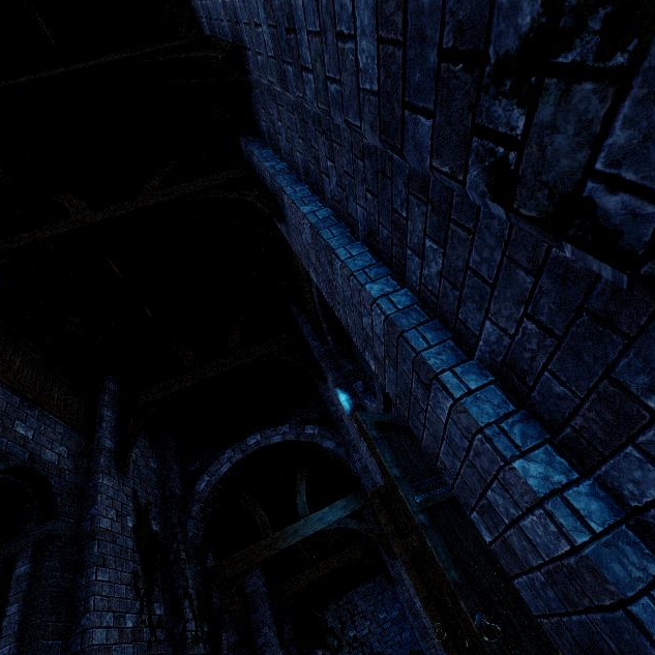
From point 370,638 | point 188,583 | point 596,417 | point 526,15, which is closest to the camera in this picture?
point 526,15

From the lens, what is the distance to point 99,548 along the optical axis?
204 inches

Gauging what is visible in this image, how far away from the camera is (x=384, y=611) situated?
1365cm

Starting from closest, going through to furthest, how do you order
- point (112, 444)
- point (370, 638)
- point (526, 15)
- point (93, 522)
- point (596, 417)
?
point (526, 15)
point (596, 417)
point (93, 522)
point (112, 444)
point (370, 638)

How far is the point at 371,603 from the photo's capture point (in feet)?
45.5

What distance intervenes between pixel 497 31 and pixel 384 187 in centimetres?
141

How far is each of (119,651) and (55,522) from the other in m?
2.12

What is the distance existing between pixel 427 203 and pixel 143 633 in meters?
8.13

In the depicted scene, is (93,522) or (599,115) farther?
(93,522)

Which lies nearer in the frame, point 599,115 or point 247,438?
point 599,115

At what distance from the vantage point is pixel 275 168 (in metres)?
4.34

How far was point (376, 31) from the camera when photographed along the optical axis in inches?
47.4

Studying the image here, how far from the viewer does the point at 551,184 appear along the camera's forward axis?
815 mm

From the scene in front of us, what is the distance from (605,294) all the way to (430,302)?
1.13m

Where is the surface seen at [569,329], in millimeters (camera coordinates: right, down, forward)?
(933, 8, 1277)

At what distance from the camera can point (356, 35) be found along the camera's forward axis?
4.35 ft

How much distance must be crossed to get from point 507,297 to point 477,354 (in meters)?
0.50

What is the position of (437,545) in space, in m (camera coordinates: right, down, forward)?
(0.77, 1.54, 2.34)

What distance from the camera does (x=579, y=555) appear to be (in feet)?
4.33

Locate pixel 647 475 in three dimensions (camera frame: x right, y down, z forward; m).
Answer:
(1.16, 0.54, 1.21)

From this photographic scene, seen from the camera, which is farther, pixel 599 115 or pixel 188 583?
pixel 188 583

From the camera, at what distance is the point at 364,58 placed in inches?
52.5

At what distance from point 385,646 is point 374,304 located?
1652 cm
